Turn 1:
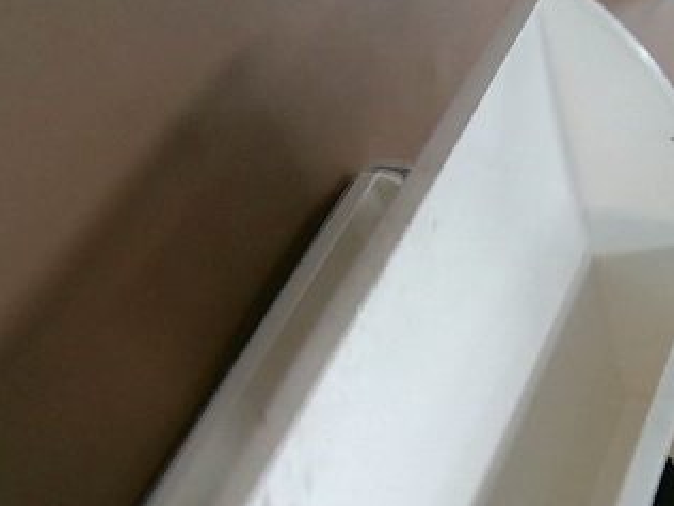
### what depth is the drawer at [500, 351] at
0.367 metres.

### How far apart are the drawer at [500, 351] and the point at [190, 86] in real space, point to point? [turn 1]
0.185 metres.

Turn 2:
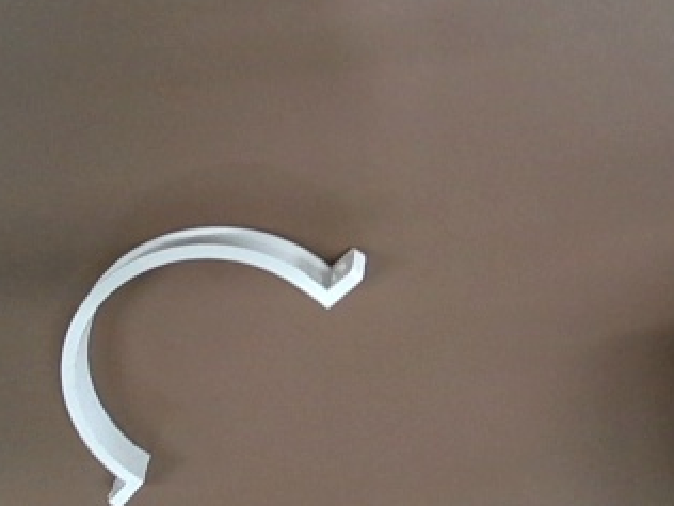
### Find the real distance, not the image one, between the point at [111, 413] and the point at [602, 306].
0.275 metres.

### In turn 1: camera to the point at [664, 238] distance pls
0.405 metres.

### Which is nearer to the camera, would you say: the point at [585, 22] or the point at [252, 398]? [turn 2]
The point at [585, 22].

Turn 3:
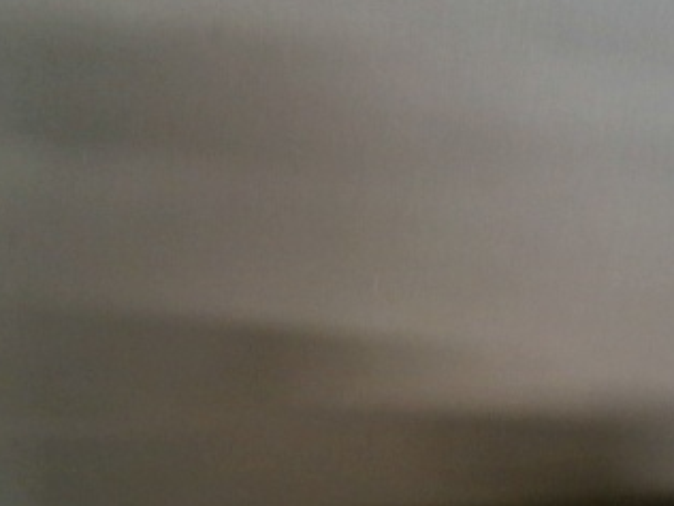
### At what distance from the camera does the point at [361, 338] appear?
0.252 metres.

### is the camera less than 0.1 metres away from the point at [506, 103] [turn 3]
No.

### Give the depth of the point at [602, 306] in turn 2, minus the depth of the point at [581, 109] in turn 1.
0.064 metres.

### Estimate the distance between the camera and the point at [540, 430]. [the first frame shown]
0.409 metres.

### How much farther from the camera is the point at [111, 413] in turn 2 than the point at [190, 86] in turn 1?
0.077 metres.

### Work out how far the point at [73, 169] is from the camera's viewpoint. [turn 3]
0.236 metres.

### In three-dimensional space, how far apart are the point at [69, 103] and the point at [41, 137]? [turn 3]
0.013 metres.

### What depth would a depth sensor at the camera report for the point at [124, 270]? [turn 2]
0.414 metres.

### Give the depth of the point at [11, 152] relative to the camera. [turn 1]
0.315 metres.

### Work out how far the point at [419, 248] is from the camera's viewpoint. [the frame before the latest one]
0.424 metres.

